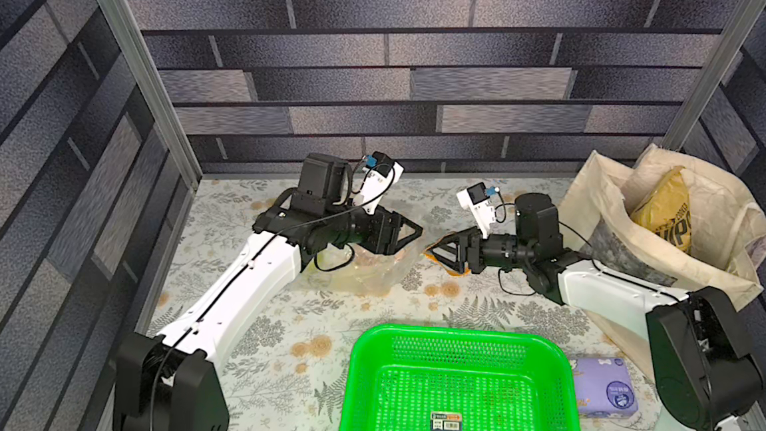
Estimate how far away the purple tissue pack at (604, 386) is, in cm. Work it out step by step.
True size ≈ 9.6 cm
Opposite edges: (604, 357), (604, 414)
Size in pixels = 414 - 357 = 57 px
Focal length ≈ 480 px
Depth = focal length · true size / size in pixels = 480 · 9.6 / 57 = 80.8 cm
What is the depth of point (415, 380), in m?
0.901
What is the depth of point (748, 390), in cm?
49.9
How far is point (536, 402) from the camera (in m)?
0.869
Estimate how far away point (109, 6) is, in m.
0.898
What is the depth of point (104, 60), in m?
0.911
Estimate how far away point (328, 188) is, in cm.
66.2
